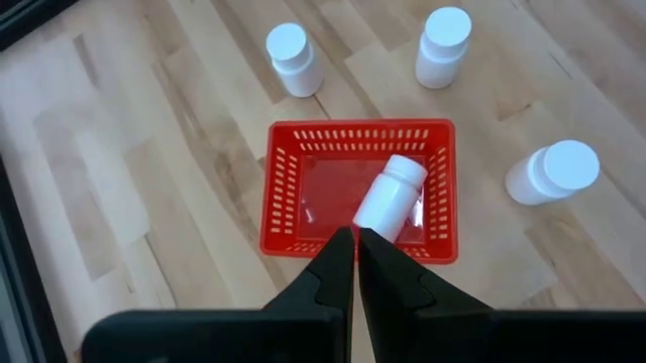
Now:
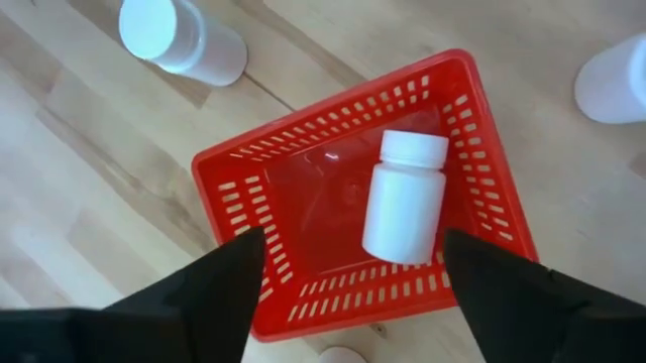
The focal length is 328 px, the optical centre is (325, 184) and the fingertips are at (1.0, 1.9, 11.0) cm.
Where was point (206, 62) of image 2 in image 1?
[301, 76]
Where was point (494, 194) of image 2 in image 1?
[444, 216]
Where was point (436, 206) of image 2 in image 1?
[409, 208]
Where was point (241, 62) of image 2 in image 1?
[316, 86]
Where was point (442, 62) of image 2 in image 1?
[438, 123]
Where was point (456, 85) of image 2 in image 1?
[441, 141]
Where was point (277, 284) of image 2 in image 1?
[282, 229]
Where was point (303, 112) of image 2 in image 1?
[351, 121]
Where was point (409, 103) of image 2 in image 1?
[410, 148]
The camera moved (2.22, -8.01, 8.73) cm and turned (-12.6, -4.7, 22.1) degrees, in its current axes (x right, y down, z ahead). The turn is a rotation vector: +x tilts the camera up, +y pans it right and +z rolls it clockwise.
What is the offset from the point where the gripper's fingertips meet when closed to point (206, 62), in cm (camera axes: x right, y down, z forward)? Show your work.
Match in image 1: (301, 76)
Lens distortion: small
With the camera's turn undone = (301, 76) rotated by (12.6, 4.7, -22.1) degrees = (269, 6)
Shift in x = 269 - 206 = 63 px
Pixels from centre = 269 - 325 = -56 px
Depth = (focal length * move right - pixels from centre * move ahead) / shift = (328 * 2.22 - (-56) * 8.73) / 63 = (728.16 - (-488.88)) / 63 = 1217.04 / 63 = 19.3 cm
Right of the camera = (x - centre x) * depth / focal length = (206 - 325) * 19.3 / 328 = -7.0 cm
Down from the camera = (y - centre y) * depth / focal length = (62 - 184) * 19.3 / 328 = -7.2 cm
Offset = (right, down, depth) - fingertips = (-7.0, -7.2, 19.3) - (1.0, 1.9, 11.0) = (-8.0, -9.1, 8.3) cm
Between the fingers? no
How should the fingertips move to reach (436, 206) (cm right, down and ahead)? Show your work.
Match in image 1: (409, 208)
Lens distortion: small
With the camera's turn undone = (409, 208) rotated by (12.6, 4.7, -22.1) degrees = (429, 96)
Shift in y = 96 - 206 = -110 px
Pixels from centre = 96 - 184 = -88 px
Depth = (focal length * move down - pixels from centre * move ahead) / shift = (328 * (-8.01) - (-88) * 8.73) / (-110) = (-2627.28 - (-768.24)) / (-110) = -1859.04 / (-110) = 16.9 cm
Right of the camera = (x - centre x) * depth / focal length = (436 - 325) * 16.9 / 328 = 5.7 cm
Down from the camera = (y - centre y) * depth / focal length = (206 - 184) * 16.9 / 328 = 1.1 cm
Offset = (right, down, depth) - fingertips = (5.7, 1.1, 16.9) - (1.0, 1.9, 11.0) = (4.7, -0.8, 5.9) cm
Between the fingers? no
